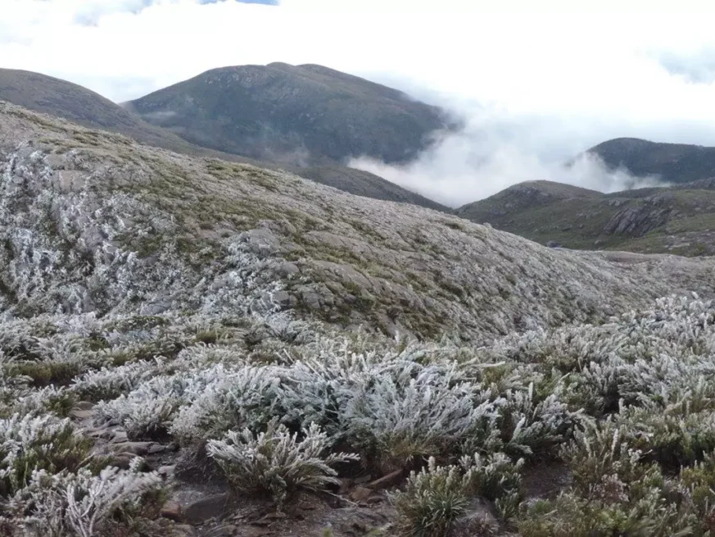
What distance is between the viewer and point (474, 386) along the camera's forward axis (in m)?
5.31

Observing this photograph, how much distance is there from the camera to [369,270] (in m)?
18.3

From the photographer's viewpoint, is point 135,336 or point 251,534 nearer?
point 251,534

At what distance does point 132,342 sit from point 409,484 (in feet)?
25.2

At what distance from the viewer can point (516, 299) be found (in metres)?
20.7

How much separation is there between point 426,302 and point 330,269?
3.41m

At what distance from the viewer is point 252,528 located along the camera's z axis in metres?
3.82

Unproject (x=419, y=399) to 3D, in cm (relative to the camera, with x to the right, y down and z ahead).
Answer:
(58, 123, 501)

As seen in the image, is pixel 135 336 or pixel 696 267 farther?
pixel 696 267

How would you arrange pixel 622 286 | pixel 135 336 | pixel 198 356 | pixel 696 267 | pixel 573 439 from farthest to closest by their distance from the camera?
pixel 696 267 > pixel 622 286 > pixel 135 336 > pixel 198 356 > pixel 573 439

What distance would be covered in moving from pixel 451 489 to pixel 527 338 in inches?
209

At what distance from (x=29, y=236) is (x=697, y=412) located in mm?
21369

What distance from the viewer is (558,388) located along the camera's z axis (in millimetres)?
5486

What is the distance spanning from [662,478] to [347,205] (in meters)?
23.1

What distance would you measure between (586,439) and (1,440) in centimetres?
497

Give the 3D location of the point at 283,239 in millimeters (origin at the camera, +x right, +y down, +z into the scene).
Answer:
(-2627, -1020, 18890)

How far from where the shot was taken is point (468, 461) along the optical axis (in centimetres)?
426

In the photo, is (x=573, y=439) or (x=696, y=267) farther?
(x=696, y=267)

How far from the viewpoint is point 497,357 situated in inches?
296

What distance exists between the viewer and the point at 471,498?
3933 mm

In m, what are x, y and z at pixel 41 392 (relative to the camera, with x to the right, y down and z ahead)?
(-3.96, 1.55, 6.59)

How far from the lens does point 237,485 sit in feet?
13.6

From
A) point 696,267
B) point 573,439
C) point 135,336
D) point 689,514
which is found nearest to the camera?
point 689,514
